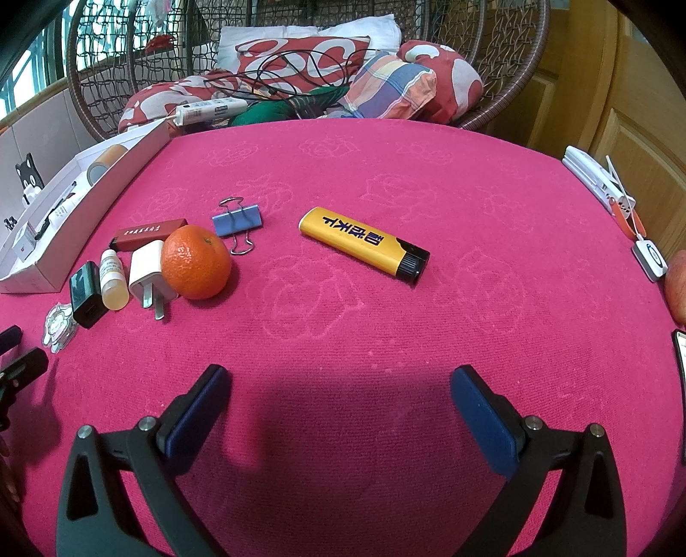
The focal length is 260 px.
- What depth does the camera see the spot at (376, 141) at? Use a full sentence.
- The distance between the lens and the spot at (376, 141) is 259 mm.
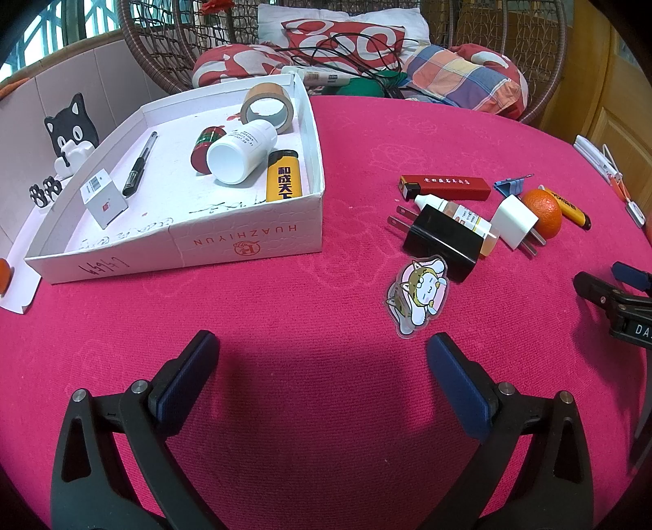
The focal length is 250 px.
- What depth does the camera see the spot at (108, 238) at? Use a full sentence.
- The distance between the lens and the spot at (108, 238) is 149 mm.
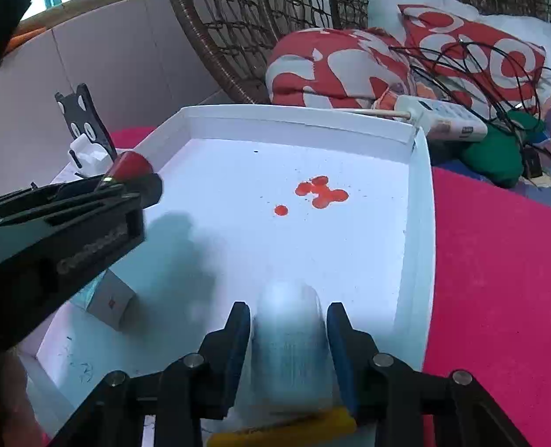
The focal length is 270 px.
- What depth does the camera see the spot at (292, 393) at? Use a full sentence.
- The distance between the lens and the spot at (292, 393) is 86 mm.
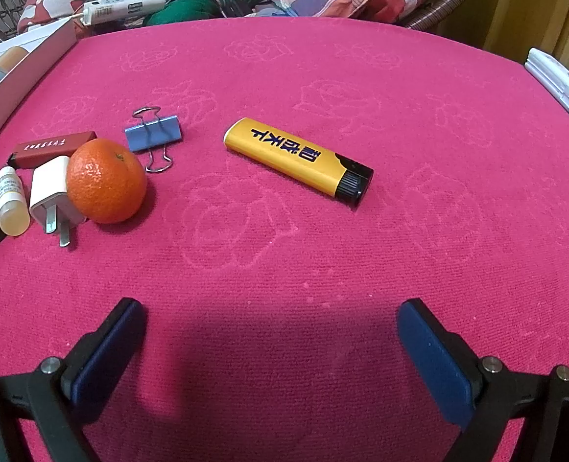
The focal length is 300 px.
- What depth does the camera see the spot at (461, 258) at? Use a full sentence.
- The distance between the lens and the spot at (461, 258) is 130 mm.
